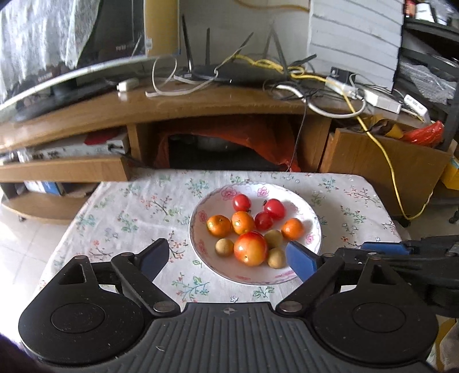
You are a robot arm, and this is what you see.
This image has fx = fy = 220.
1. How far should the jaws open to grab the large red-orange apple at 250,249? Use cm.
4.3 centimetres
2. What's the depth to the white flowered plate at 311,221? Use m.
0.301 metres
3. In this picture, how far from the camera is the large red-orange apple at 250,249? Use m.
0.251 metres
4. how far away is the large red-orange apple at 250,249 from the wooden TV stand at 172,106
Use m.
0.277 metres
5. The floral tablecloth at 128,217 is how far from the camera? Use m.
0.333 metres
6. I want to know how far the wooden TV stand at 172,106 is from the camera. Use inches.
14.0 inches
